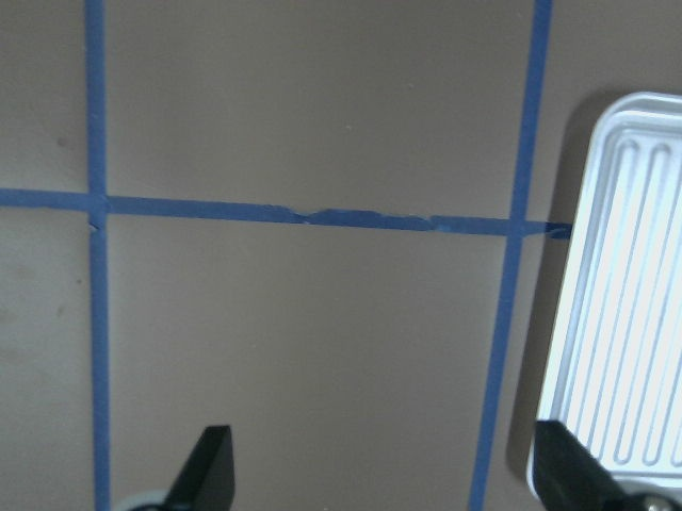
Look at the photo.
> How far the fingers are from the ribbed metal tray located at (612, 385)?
Around 22.1 centimetres, I'd say.
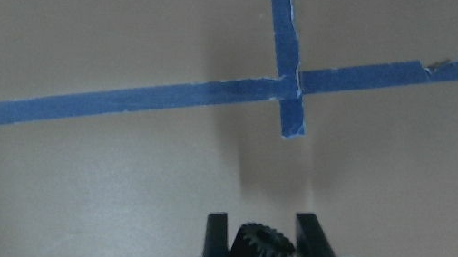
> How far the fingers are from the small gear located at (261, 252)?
Around 1.7 centimetres, I'd say.
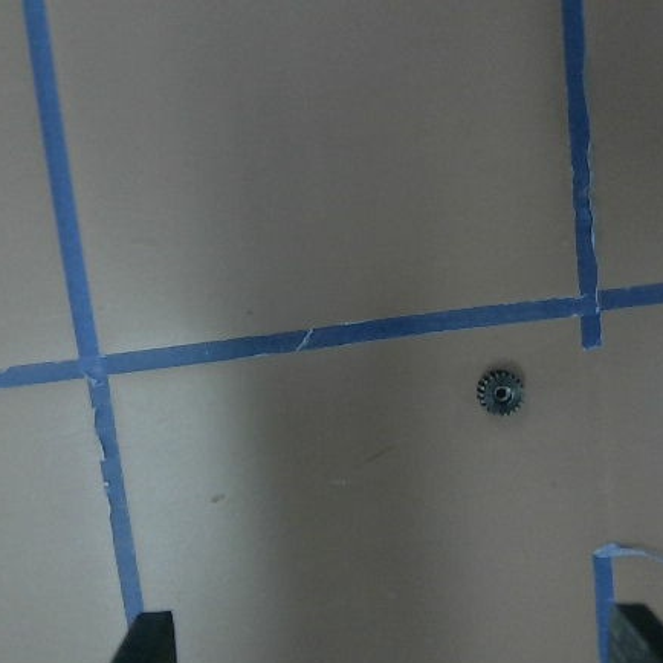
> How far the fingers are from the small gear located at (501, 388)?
Around 20.6 centimetres, I'd say.
